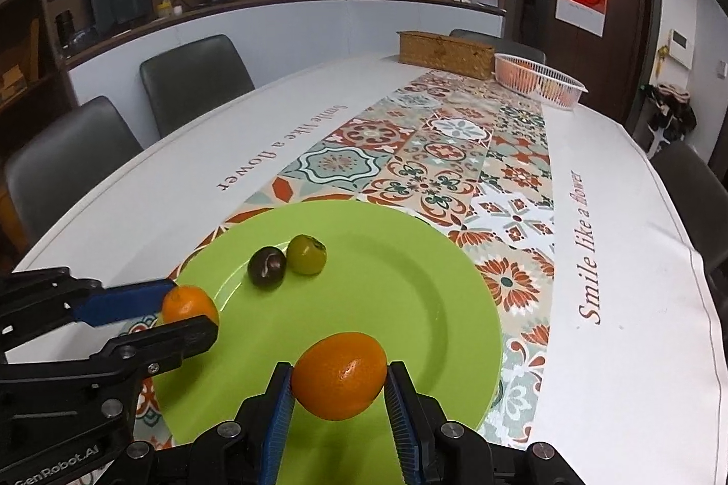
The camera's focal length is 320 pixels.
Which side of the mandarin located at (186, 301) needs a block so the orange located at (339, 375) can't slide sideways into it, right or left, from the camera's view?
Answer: right
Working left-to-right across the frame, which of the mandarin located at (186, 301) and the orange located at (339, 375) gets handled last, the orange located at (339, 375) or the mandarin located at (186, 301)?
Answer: the orange
